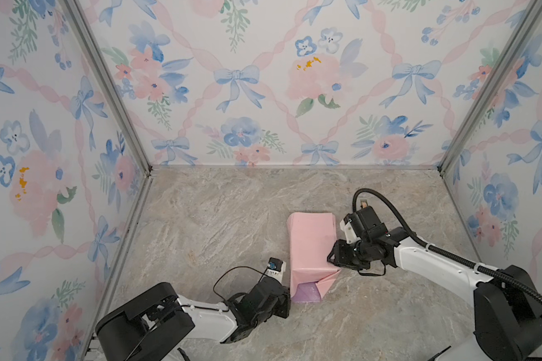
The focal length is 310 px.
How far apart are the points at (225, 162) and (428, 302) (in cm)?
87.0
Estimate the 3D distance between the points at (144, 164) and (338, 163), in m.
0.786
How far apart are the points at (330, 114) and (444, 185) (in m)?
0.566
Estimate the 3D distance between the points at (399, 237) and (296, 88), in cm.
62.3
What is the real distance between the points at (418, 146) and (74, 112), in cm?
116.9
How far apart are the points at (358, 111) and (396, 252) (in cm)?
62.8
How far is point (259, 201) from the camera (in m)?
1.140
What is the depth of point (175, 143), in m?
1.199
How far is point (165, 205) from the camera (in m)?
1.128
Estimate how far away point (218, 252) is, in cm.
100.3
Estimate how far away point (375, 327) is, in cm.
85.7
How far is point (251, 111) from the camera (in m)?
1.091
